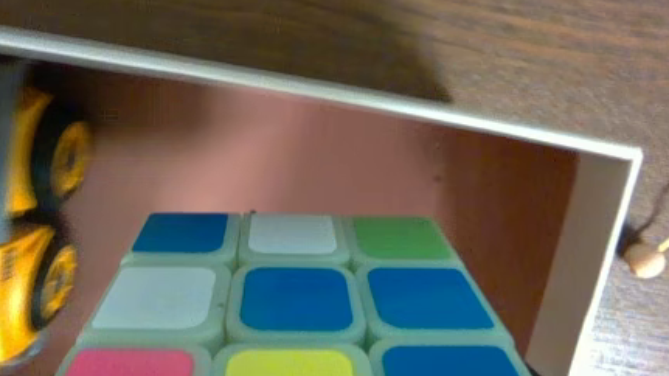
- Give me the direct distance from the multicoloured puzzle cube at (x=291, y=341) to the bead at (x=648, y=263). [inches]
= 7.2
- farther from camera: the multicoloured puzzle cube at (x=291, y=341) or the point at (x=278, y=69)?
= point at (x=278, y=69)
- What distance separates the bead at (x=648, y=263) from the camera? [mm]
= 201
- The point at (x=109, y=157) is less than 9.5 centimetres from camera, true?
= No.
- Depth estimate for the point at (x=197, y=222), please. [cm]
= 9.2
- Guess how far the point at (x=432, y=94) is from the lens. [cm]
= 18.0
